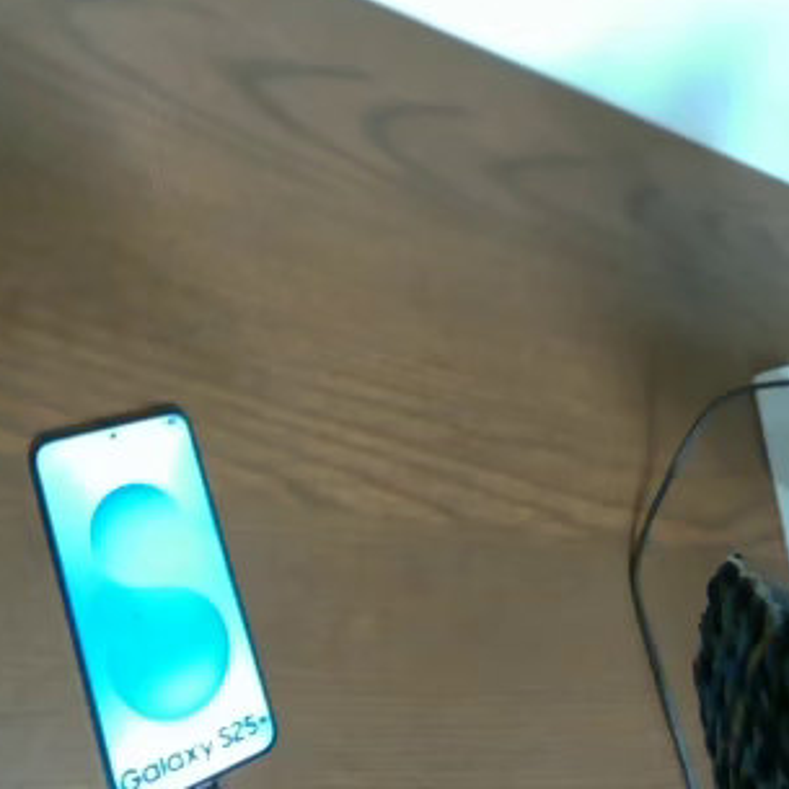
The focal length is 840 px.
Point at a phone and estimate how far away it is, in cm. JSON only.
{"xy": [148, 591], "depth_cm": 36.8}
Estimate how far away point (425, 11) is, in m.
0.593
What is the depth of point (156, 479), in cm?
38.6
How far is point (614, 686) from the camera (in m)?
0.486
